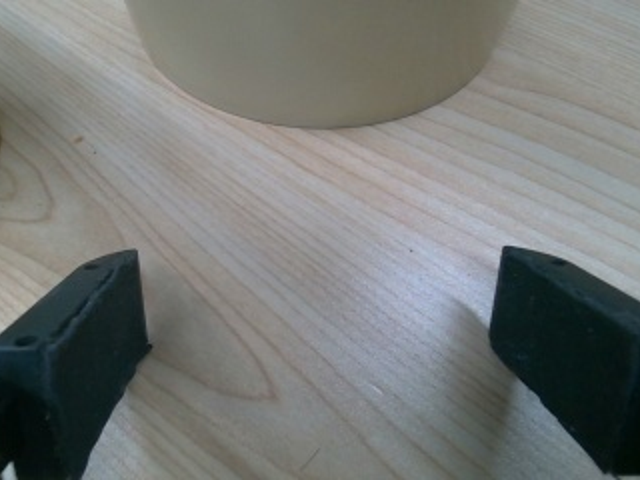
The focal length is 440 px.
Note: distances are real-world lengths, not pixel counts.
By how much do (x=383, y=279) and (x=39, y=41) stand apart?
0.472ft

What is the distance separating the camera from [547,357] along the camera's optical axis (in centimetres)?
7.8

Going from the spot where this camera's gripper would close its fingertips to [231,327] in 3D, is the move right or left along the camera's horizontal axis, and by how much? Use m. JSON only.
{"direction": "left", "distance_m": 0.020}

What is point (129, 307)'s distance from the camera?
0.077m

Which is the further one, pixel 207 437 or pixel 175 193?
pixel 175 193

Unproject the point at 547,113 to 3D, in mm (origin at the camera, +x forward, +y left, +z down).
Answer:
(143, -71, -40)

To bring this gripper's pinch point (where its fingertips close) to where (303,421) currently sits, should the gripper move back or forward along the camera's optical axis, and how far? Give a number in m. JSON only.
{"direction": "back", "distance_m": 0.020}

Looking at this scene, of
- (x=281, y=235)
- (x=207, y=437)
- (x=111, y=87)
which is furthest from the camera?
(x=111, y=87)

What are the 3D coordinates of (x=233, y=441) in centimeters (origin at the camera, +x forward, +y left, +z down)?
(9.0, 1.8, 4.2)

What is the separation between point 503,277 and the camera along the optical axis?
3.44 inches

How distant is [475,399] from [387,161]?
6.7 cm

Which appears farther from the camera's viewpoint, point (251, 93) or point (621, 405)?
point (251, 93)

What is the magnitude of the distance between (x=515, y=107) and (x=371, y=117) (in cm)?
4.8

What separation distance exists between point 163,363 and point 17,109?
97mm

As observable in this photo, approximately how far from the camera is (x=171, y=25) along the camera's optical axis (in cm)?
11.7

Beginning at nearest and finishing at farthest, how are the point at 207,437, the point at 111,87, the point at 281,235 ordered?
1. the point at 207,437
2. the point at 281,235
3. the point at 111,87

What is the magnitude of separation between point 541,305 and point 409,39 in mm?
74

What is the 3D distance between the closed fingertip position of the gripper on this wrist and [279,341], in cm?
2.2

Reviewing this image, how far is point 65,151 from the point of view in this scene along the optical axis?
12.2 cm

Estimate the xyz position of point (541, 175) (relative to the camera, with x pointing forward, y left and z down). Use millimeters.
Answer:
(131, -63, -19)

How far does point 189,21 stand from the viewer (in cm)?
11.2

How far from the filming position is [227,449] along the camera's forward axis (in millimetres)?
89

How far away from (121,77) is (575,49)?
0.156 meters

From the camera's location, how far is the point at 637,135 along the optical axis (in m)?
0.141

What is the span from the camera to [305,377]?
0.097 meters

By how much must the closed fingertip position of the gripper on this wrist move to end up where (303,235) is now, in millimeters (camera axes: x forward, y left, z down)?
(2, 3, -8)
